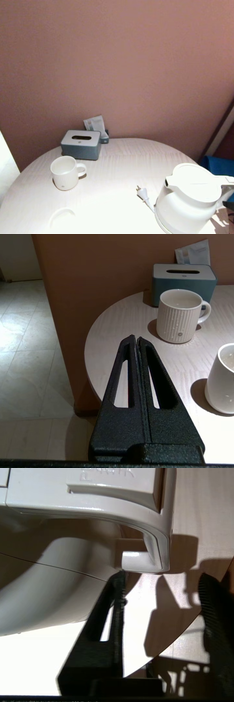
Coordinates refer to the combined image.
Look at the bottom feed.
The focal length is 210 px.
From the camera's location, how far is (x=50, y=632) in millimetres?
254

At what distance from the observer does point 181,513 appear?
0.23 m

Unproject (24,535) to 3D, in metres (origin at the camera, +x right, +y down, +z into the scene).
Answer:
(-0.036, -0.020, 0.090)

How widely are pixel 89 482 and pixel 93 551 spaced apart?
0.218 feet

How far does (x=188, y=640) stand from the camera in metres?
0.48

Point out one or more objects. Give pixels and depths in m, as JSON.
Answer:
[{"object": "kettle", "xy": [21, 575], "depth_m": 0.098}]

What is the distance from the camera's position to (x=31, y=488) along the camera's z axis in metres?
0.07

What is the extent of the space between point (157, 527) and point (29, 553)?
0.06 meters

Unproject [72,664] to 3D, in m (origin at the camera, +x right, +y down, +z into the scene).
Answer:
(-0.015, 0.027, 0.074)

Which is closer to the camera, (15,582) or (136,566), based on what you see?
(15,582)

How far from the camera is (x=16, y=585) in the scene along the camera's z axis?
3.92 inches

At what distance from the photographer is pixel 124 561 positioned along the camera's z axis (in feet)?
0.52

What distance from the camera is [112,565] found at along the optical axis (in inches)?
6.22

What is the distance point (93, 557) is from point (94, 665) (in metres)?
0.07

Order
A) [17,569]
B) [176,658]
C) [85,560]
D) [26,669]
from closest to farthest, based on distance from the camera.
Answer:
[17,569] → [85,560] → [26,669] → [176,658]

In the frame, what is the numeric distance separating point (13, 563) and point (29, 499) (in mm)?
34

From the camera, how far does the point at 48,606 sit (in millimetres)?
125

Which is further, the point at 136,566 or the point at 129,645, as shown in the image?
the point at 129,645
